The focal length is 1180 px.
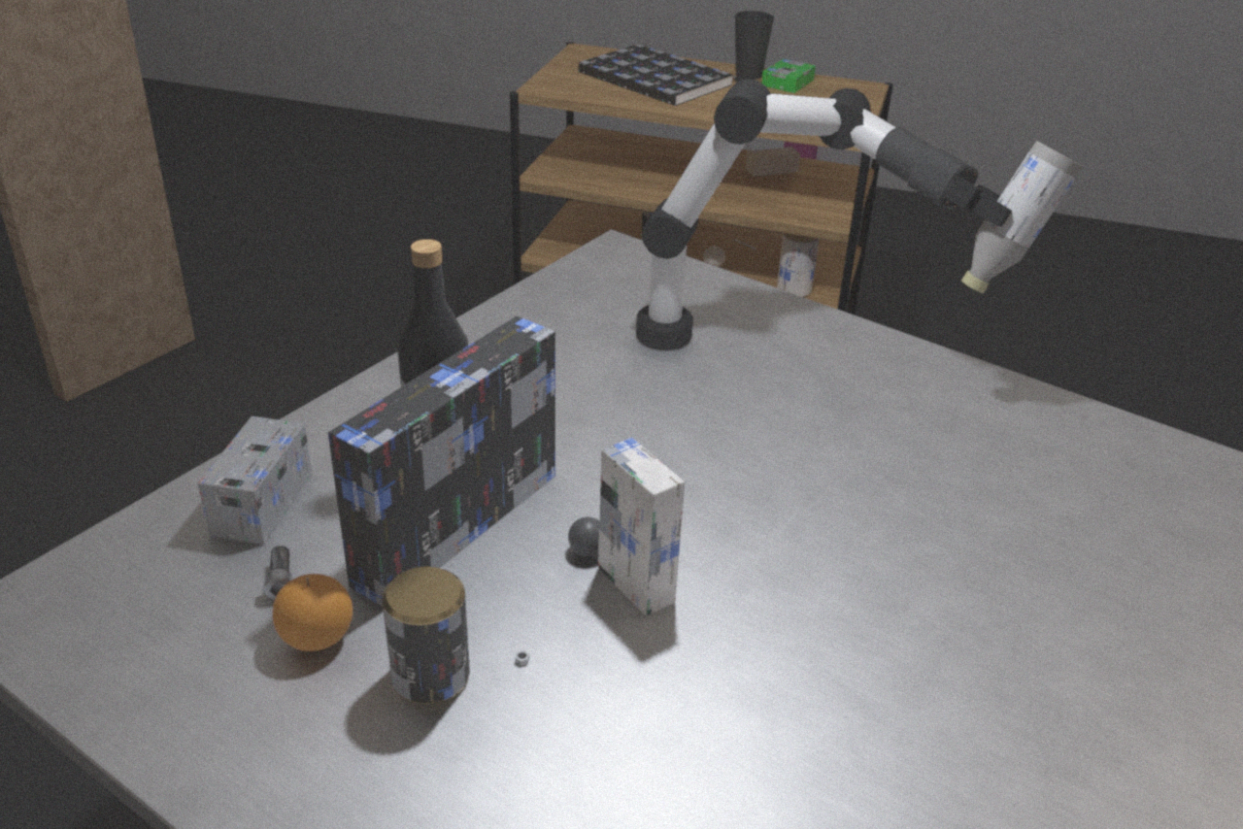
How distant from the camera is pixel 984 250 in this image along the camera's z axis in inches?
55.34

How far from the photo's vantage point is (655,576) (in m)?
1.171

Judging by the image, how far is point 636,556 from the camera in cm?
117.2

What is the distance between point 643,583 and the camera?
1.178 metres

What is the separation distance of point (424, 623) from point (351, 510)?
0.171 metres

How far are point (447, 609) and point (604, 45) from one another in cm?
325.6

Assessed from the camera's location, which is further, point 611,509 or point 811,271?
point 811,271

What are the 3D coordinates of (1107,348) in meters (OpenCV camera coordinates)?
(1.294, -0.177, 3.136)

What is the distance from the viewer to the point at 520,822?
991 mm

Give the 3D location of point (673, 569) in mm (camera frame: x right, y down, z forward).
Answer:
(52, 155, 1183)

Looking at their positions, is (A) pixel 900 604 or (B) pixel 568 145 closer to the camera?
(A) pixel 900 604

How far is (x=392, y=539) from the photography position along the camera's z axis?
1.157m

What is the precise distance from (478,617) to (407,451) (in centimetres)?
19.0

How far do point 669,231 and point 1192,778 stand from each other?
857 mm

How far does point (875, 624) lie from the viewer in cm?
119.7

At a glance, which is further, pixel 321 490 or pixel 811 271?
pixel 811 271

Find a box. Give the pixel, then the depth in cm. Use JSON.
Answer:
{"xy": [255, 480], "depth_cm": 124.0}

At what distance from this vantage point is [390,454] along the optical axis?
3.630 ft
